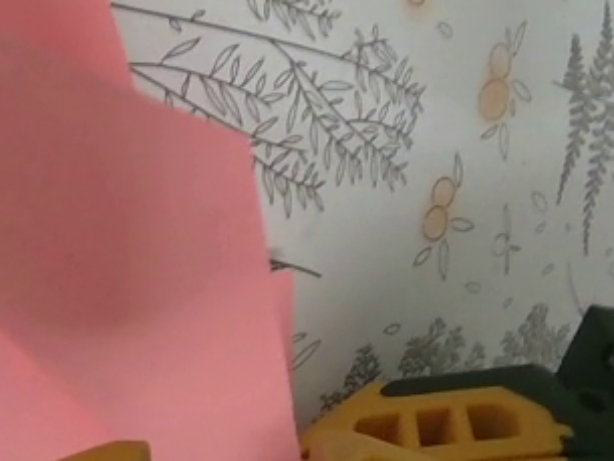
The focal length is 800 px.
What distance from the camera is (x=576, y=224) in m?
0.257

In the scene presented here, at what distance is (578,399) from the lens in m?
0.181

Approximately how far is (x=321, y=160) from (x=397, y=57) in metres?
0.032

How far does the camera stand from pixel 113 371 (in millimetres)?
126

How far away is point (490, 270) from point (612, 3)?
9.1 cm

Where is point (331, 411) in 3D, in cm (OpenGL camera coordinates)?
(0.5, -4.0, -17.9)

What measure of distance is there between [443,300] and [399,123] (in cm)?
5.3

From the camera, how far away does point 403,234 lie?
0.198 meters

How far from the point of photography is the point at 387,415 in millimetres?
176

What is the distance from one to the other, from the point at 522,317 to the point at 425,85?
87 mm

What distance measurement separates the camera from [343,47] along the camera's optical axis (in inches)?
6.69

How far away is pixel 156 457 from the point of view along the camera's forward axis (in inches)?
5.80

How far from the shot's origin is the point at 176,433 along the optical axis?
144mm

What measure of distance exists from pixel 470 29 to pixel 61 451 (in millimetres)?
136

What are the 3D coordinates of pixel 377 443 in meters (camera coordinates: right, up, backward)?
(0.007, -0.023, -0.089)

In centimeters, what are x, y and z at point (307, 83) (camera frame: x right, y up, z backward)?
(0.0, 3.1, -16.5)

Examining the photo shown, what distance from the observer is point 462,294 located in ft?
0.722
